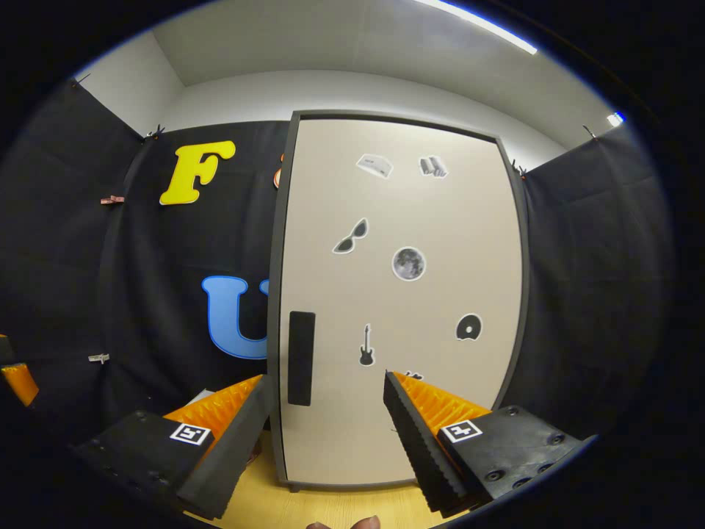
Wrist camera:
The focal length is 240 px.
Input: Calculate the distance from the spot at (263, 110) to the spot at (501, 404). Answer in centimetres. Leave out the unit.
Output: 142.7
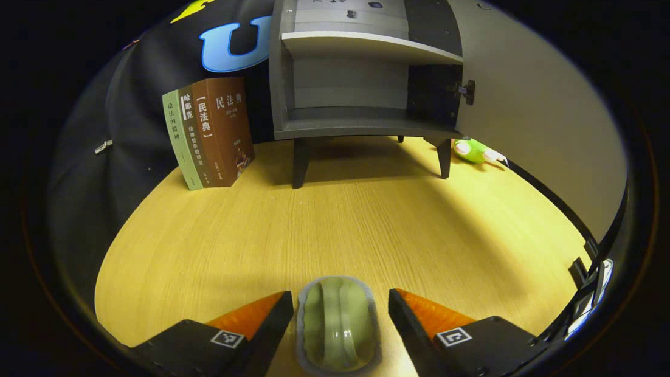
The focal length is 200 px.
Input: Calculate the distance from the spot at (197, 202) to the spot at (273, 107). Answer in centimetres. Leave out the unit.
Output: 26.5
